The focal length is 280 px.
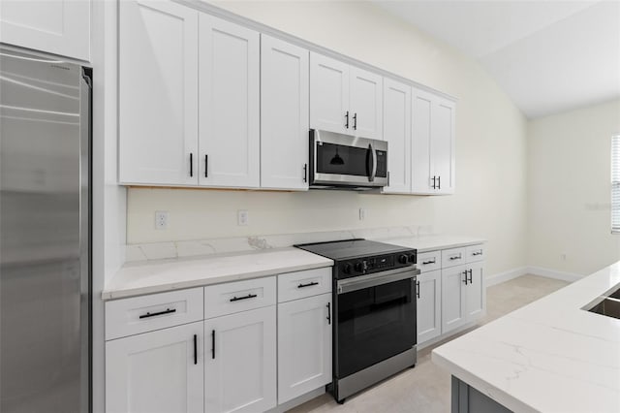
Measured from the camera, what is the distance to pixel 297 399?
72.4 inches

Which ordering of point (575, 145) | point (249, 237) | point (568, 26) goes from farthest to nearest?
1. point (575, 145)
2. point (568, 26)
3. point (249, 237)

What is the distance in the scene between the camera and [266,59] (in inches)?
77.7

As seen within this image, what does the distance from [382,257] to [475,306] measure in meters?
1.60

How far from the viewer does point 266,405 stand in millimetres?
1655

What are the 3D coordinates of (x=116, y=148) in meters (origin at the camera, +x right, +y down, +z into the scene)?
(-1.06, -0.32, 1.56)

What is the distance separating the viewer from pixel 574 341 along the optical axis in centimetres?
82

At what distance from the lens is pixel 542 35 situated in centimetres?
353

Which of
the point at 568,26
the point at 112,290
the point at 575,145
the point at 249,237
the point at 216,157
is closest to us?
the point at 112,290

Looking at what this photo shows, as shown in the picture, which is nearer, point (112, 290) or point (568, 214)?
point (112, 290)

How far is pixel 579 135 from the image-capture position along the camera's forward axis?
14.8ft

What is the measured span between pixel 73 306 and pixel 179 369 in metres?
0.59

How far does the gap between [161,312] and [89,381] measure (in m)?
0.38

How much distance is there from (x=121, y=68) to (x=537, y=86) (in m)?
5.35

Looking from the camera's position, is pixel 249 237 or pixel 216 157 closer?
pixel 216 157

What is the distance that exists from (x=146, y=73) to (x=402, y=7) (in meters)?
2.85

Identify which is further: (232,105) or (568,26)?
(568,26)

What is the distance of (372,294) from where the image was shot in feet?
6.59

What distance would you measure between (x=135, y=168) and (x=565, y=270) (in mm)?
6190

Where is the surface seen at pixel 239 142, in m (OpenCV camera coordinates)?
(-0.47, -0.43, 1.89)

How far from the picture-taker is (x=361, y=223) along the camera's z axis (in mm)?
2965

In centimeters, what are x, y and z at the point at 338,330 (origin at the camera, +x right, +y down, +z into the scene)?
(19, 81, 185)

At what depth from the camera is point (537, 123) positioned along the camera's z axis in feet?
16.5
